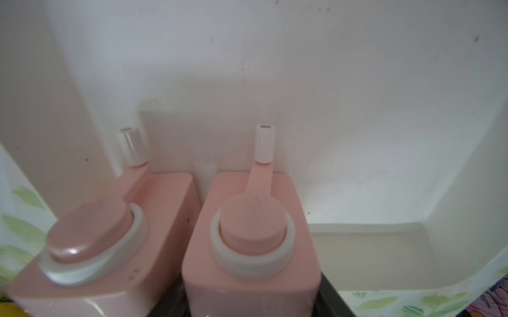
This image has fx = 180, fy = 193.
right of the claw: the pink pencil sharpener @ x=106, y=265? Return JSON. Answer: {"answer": false}
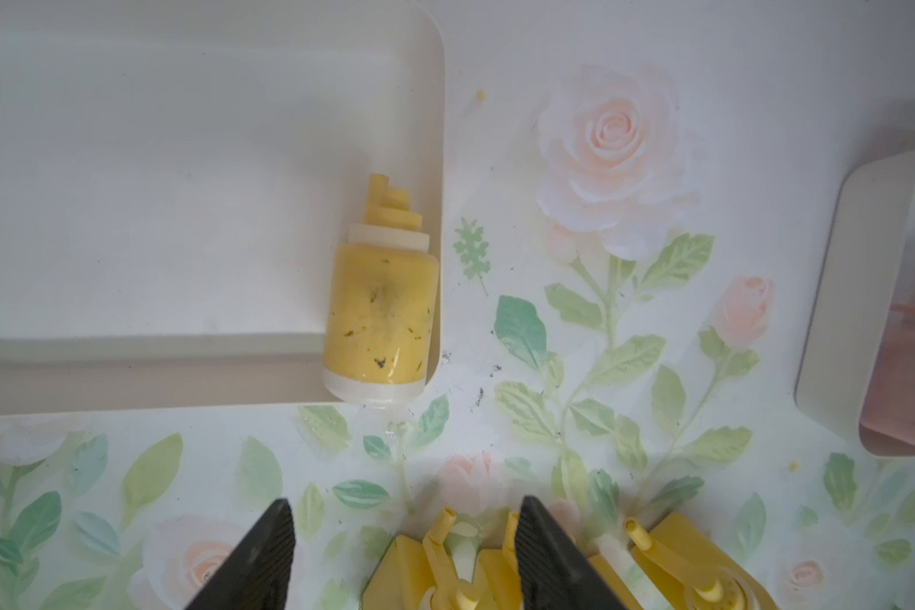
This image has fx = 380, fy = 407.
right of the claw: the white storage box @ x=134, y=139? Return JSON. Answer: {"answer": false}
